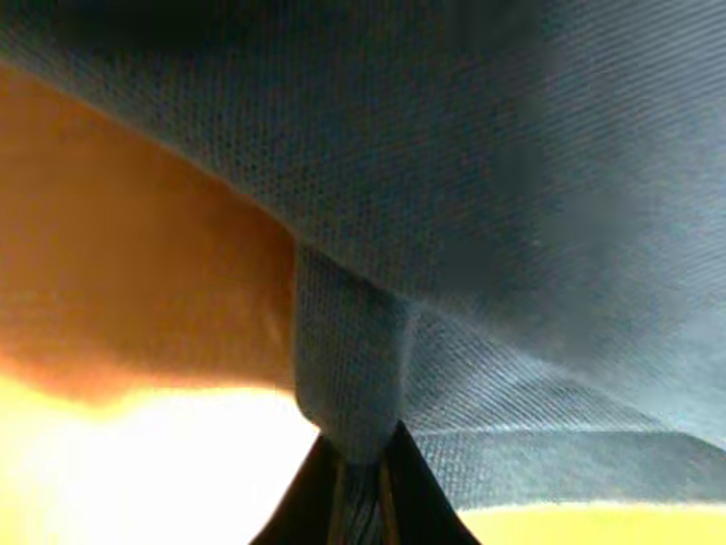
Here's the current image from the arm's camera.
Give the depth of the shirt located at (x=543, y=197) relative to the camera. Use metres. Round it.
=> The shirt located at (x=543, y=197) sits about 0.08m away.
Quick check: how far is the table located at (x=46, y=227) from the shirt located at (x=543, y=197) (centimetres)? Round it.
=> approx 8cm
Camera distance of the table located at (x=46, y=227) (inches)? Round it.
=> It's about 3in away.
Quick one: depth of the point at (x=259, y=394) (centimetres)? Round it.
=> The camera is 10cm from the point at (x=259, y=394).
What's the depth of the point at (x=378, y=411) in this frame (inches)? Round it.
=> Roughly 3in.
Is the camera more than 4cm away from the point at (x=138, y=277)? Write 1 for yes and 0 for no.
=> 1
